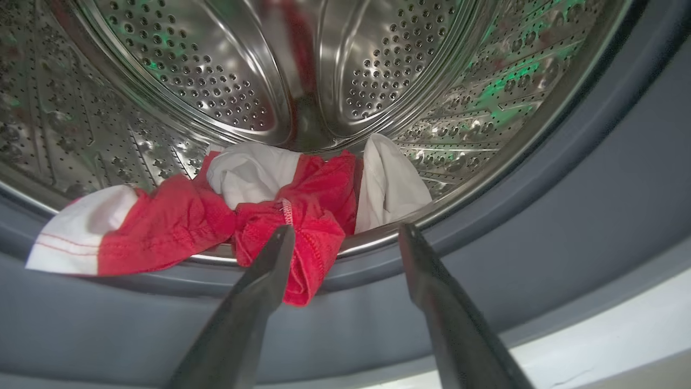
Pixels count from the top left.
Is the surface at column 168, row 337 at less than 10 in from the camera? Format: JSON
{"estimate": true}
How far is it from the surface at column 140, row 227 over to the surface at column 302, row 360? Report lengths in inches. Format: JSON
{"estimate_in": 4.6}
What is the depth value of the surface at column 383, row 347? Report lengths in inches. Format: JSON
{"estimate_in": 5.2}
